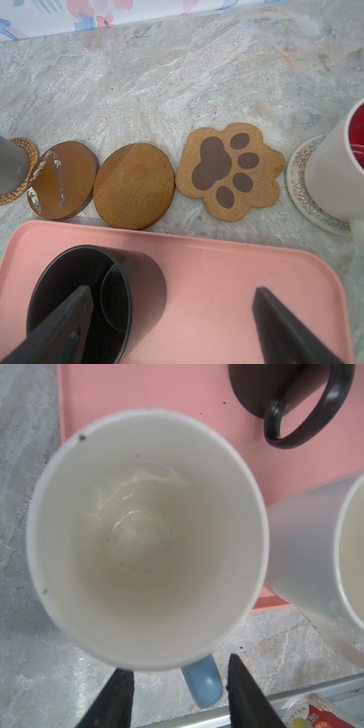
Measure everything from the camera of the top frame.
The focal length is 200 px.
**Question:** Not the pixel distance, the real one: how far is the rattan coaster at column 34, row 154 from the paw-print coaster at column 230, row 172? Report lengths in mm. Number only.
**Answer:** 296

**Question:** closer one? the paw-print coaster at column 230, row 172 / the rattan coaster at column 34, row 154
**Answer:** paw-print coaster

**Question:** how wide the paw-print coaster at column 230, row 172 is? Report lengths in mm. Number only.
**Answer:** 116

